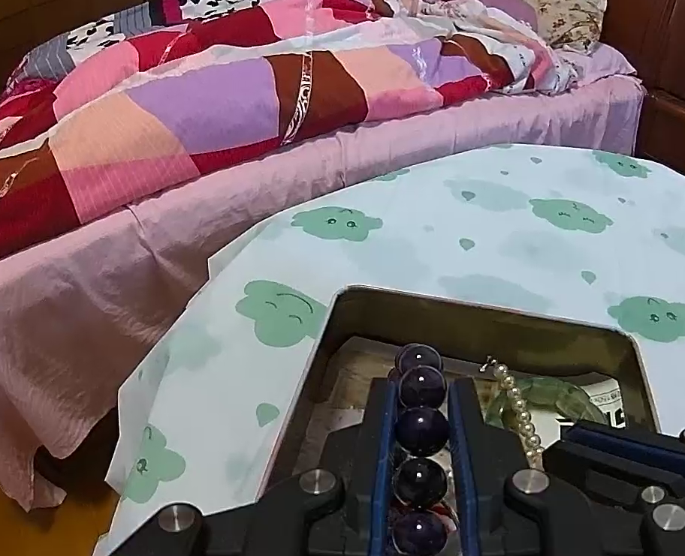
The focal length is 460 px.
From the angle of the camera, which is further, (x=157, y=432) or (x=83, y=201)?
(x=83, y=201)

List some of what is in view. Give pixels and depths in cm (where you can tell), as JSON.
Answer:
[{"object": "dark purple bead bracelet", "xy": [420, 476]}, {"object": "patchwork quilt", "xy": [233, 107], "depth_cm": 72.6}, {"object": "open metal tin", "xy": [635, 364], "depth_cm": 18.2}]

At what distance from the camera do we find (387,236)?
1.070ft

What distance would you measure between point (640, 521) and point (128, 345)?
2.453 ft

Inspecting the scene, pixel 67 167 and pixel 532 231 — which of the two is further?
pixel 67 167

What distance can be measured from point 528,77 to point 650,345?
3.388ft

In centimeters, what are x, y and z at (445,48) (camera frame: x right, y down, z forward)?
(24.0, -57.8, 103.7)

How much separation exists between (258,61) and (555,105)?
75.7 cm

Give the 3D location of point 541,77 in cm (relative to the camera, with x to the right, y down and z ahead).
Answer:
(50.9, -53.4, 105.4)

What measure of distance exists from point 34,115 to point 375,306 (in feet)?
3.238

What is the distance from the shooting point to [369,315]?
0.233 meters

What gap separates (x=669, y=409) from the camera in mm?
203

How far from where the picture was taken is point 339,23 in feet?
3.457

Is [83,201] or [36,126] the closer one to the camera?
[83,201]

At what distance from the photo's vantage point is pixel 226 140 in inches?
28.42

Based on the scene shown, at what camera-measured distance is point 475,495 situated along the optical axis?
0.246ft

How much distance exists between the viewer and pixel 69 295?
60.6cm

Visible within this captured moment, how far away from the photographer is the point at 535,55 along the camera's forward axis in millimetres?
1043
